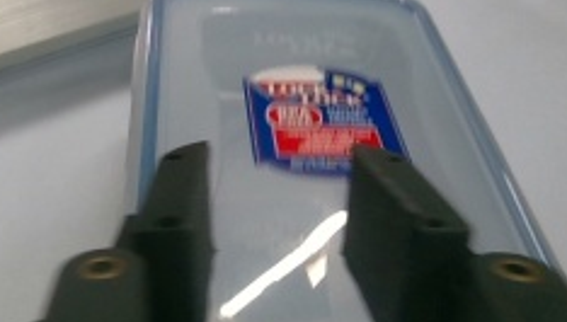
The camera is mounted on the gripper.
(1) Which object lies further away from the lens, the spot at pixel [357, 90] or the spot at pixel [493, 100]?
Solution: The spot at pixel [493, 100] is further away.
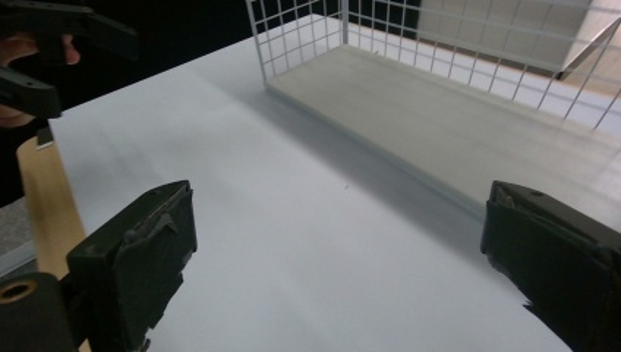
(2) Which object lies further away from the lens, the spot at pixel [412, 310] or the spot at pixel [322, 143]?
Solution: The spot at pixel [322, 143] is further away.
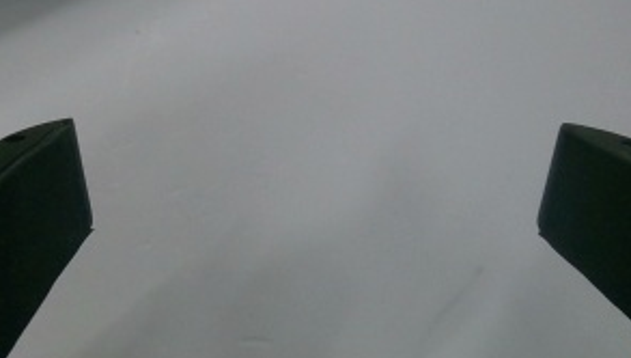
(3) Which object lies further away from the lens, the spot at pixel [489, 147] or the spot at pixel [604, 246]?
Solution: The spot at pixel [489, 147] is further away.
